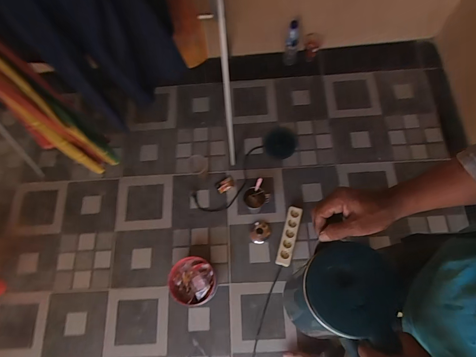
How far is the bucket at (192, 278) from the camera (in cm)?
115.7
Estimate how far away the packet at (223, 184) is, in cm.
133.5
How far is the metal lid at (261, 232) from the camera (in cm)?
125.4
